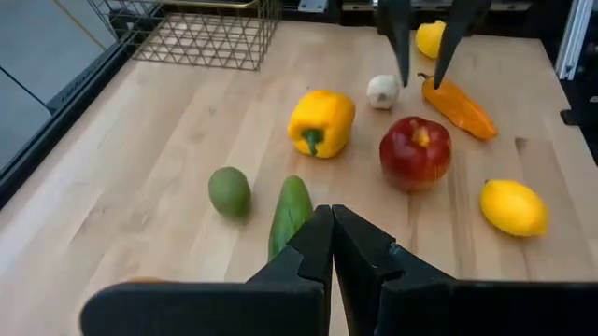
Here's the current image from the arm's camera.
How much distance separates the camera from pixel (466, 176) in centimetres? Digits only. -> 37.3
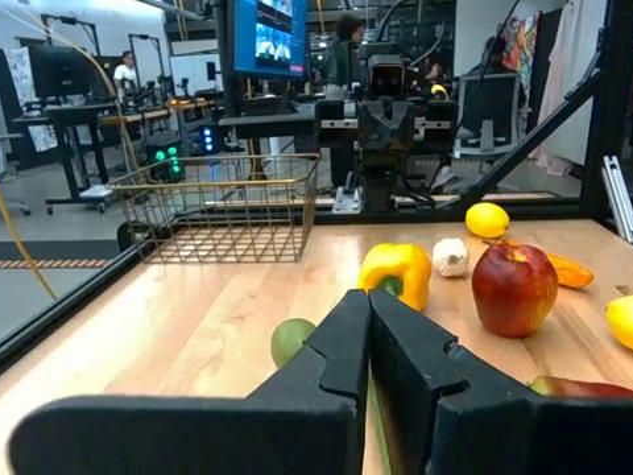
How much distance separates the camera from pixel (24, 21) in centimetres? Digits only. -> 473.9
